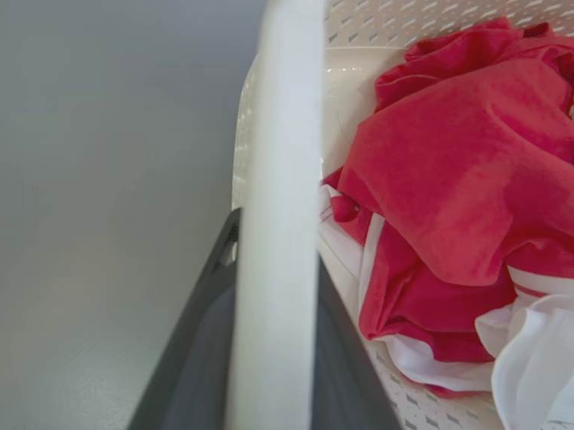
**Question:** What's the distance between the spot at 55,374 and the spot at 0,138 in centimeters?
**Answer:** Around 13.2 cm.

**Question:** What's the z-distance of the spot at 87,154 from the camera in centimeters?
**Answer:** Around 18.5 cm.

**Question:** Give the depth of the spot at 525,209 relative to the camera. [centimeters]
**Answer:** Around 16.5 cm.

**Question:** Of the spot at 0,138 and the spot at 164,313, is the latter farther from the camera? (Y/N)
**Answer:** Y.

